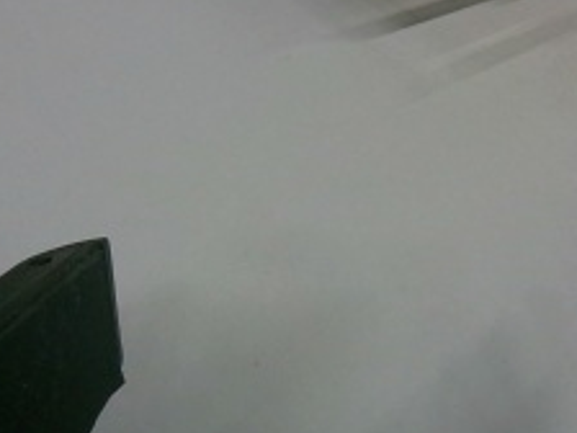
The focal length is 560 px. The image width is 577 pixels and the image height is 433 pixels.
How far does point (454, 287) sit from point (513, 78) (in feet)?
0.417

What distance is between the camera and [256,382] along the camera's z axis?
5.26 inches

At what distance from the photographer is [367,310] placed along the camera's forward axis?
151 millimetres

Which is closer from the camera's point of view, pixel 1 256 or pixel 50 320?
pixel 50 320

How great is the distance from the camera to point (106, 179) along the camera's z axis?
0.562 ft

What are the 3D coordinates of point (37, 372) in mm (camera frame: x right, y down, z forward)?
(-30, 19, 70)

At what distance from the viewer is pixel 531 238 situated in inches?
6.98

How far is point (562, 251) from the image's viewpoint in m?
0.176

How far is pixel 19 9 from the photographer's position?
0.223m

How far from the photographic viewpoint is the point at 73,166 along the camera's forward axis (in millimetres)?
173

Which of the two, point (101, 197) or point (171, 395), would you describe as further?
point (101, 197)

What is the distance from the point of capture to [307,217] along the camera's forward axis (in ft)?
0.561

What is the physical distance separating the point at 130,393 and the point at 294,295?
4.8 cm

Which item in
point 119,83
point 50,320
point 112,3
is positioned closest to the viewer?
point 50,320

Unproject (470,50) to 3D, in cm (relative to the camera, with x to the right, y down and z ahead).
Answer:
(8.4, -7.6, 25.4)

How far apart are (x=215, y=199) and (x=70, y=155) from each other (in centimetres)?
4.6

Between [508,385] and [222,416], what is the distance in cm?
7.4

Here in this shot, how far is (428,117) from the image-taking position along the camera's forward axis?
214 mm

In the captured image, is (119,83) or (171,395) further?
(119,83)

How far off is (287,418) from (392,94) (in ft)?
0.457

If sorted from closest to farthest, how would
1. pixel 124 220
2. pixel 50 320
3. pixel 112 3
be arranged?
pixel 50 320
pixel 124 220
pixel 112 3

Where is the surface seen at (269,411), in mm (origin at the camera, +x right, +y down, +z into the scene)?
(-4, 45, 129)
